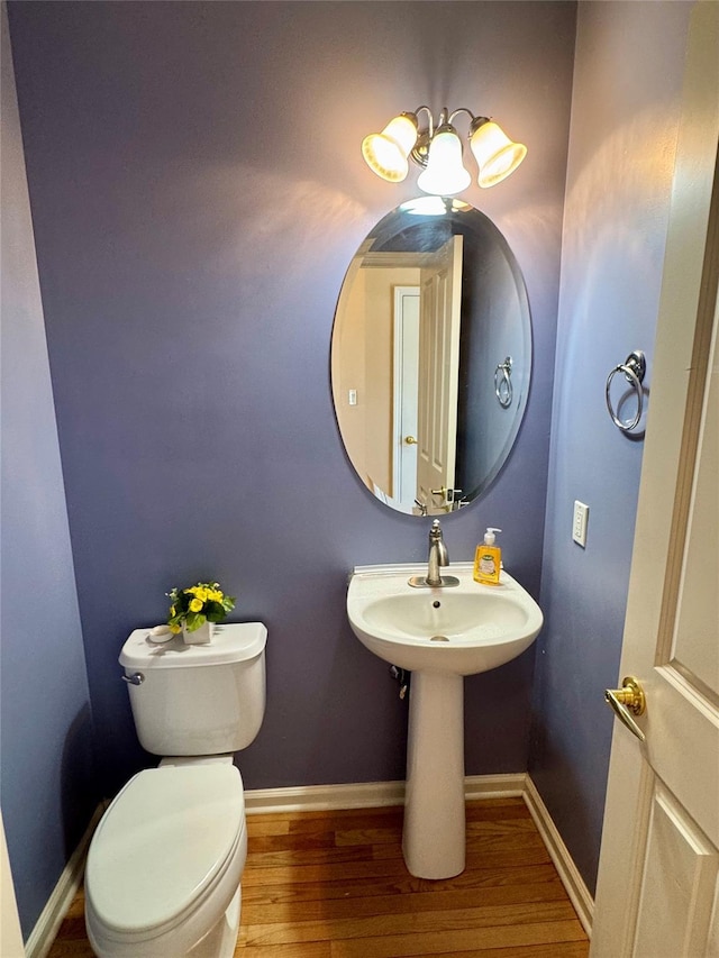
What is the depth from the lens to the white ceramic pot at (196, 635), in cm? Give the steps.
Opposite edges: (182, 633), (213, 633)
Physical size across the line of sight ≈ 8.8 cm
Size in pixels = 213 - 182 = 31 px
Focal length ≈ 540 px
Distance = focal length · physical size / size in pixels = 540 · 8.8 / 31 = 153.3 cm
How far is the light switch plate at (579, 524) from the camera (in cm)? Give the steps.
Opposite edges: (581, 502), (578, 546)
Physical size across the line of sight ≈ 11.5 cm
Size in pixels = √((581 - 578)² + (546 - 502)²) = 44 px
Distance = focal length · physical size / size in pixels = 540 · 11.5 / 44 = 141.1 cm
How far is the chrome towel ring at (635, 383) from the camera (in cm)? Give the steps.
Opposite edges: (633, 351), (629, 435)
Physical size across the line of sight ≈ 17.9 cm
Size in pixels = √((633 - 629)² + (435 - 351)²) = 84 px
Distance = focal length · physical size / size in pixels = 540 · 17.9 / 84 = 115.1 cm
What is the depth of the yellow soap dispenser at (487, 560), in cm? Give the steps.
Opposite edges: (490, 527), (486, 585)
Physical size across the line of sight ≈ 16.9 cm
Size in pixels = √((490 - 486)² + (585 - 527)²) = 58 px
Distance = focal length · physical size / size in pixels = 540 · 16.9 / 58 = 157.3 cm
